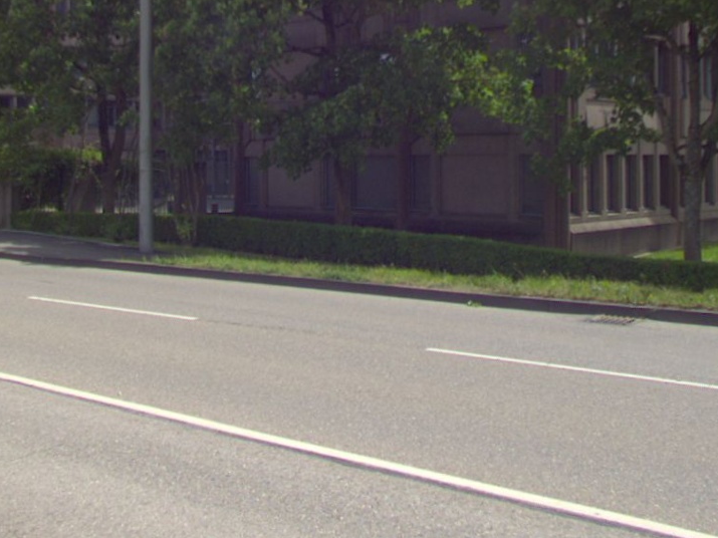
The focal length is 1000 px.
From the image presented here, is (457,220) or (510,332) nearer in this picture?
(510,332)

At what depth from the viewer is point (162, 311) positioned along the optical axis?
1146 centimetres

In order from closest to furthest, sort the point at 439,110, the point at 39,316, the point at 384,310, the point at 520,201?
the point at 39,316 → the point at 384,310 → the point at 439,110 → the point at 520,201

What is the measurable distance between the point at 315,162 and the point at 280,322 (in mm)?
10277

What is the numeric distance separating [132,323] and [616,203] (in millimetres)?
22979

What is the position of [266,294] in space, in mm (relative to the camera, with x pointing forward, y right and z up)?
(13406, -1236, -323)

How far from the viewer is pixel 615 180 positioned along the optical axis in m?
30.8

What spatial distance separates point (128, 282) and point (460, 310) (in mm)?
5333

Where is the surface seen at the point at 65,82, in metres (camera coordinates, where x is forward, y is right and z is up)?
(23.65, -7.13, 4.38)

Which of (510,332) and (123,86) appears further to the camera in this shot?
(123,86)

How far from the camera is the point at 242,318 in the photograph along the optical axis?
11017 millimetres

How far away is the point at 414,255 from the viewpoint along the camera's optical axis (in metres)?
20.4

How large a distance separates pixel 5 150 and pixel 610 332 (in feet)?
65.7

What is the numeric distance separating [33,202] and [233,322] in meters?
21.3

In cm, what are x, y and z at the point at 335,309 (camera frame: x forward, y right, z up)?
(1183, -28, -45)

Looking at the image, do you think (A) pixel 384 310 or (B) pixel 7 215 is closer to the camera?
(A) pixel 384 310

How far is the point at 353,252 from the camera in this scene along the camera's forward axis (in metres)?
21.3

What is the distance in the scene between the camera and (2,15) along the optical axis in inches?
946

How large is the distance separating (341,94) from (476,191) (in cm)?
939

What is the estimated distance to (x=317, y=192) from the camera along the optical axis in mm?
33680

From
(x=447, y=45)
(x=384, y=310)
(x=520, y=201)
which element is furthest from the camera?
(x=520, y=201)

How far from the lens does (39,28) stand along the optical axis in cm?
2344

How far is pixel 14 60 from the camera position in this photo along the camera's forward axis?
2304 cm
